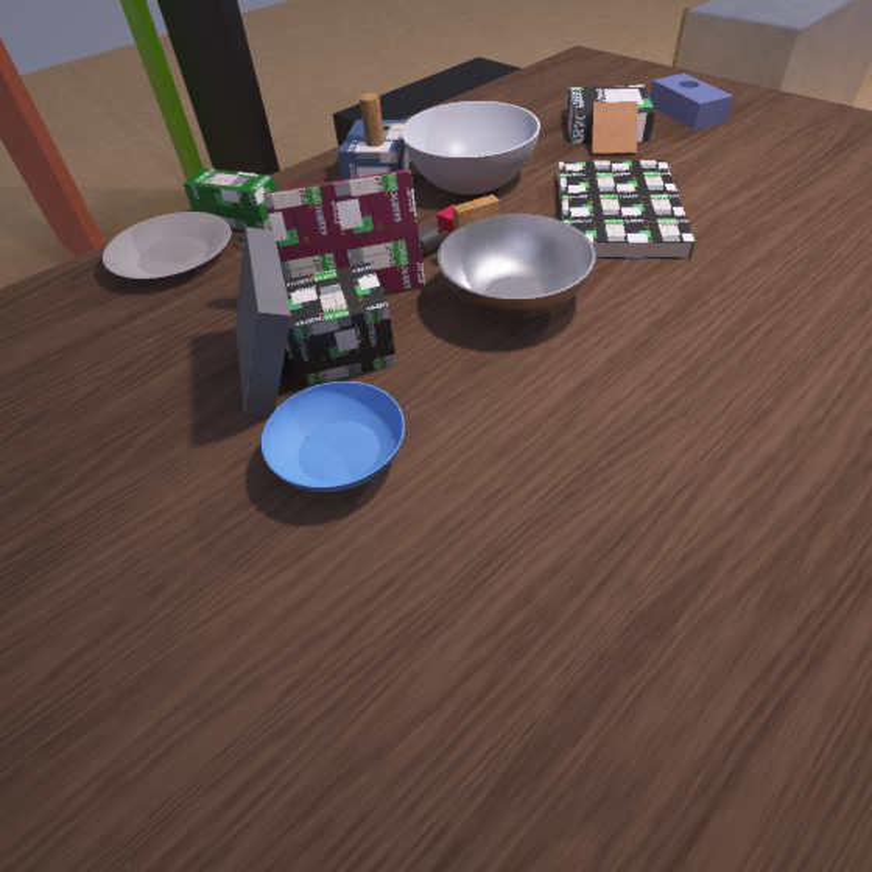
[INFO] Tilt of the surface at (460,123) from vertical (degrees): 23
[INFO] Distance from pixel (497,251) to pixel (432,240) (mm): 79
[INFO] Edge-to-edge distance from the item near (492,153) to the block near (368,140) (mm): 11
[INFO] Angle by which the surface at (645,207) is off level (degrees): 0
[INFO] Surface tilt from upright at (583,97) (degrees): 90
